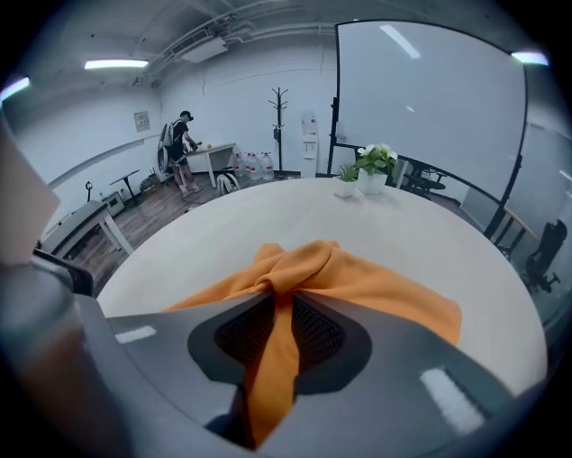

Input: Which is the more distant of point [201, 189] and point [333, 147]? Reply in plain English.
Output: My answer is point [201, 189].
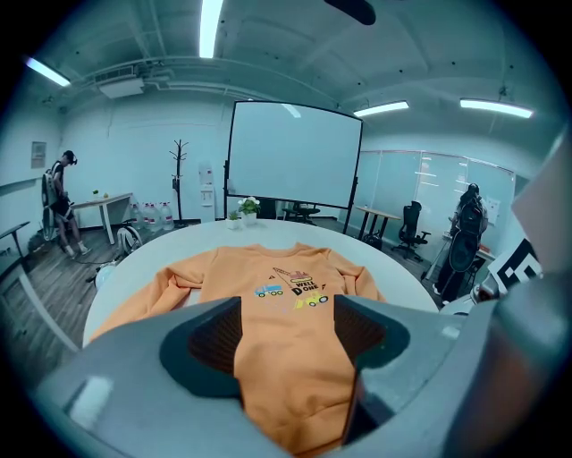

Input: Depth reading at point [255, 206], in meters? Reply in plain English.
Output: Depth: 0.67 meters.
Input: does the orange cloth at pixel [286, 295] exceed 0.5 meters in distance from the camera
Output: no
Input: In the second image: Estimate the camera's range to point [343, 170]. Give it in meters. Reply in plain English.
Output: Somewhere near 1.14 meters.
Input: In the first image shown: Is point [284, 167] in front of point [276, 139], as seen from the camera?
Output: no
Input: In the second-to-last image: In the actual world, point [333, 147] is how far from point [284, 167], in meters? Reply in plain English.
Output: Just about 2.03 meters.
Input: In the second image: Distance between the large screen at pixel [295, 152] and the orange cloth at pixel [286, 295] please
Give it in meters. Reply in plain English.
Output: About 1.16 meters, straight-line.
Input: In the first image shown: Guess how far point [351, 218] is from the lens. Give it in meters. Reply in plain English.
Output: Close to 0.28 meters.
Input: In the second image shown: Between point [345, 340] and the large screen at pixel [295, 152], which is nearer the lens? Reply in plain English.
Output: I'd say point [345, 340].
